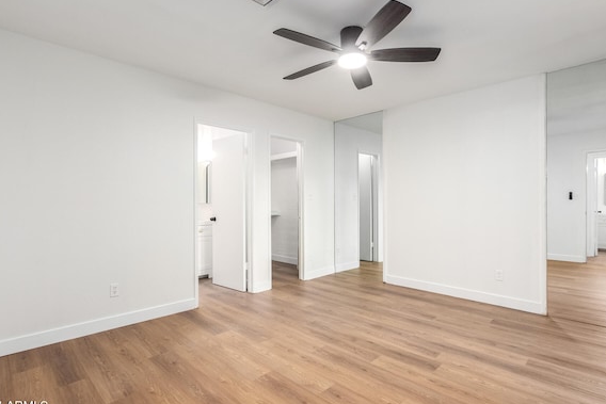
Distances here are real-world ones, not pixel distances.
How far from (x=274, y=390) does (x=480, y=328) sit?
2010 mm

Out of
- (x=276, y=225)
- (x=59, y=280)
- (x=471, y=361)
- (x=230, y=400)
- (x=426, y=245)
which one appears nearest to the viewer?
(x=230, y=400)

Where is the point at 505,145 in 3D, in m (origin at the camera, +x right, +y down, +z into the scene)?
(2.26, -0.63, 3.45)

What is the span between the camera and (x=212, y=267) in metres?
4.81

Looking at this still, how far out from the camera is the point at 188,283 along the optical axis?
353 cm

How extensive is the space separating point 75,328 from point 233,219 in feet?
6.62

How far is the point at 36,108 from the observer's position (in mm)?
2655

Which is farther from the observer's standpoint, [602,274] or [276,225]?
[276,225]

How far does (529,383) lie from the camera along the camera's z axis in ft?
6.52

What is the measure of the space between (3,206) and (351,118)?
13.8 feet

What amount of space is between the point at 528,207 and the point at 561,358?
1.57 m

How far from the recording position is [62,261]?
2.77 m

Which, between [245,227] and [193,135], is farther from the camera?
[245,227]

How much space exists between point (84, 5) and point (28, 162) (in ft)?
4.32

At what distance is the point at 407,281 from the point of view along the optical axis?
4.30 metres

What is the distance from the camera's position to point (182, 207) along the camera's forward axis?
3469 mm

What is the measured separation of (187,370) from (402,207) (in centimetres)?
323

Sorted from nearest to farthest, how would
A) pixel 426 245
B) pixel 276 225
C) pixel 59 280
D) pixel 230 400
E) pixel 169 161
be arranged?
pixel 230 400 → pixel 59 280 → pixel 169 161 → pixel 426 245 → pixel 276 225

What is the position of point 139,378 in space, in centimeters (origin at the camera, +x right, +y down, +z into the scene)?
(-108, 117, 216)

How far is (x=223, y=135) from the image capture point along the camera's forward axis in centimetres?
485

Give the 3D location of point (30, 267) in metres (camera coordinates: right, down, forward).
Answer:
(-2.18, 0.52, 2.62)

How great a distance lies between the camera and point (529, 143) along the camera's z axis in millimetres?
3265
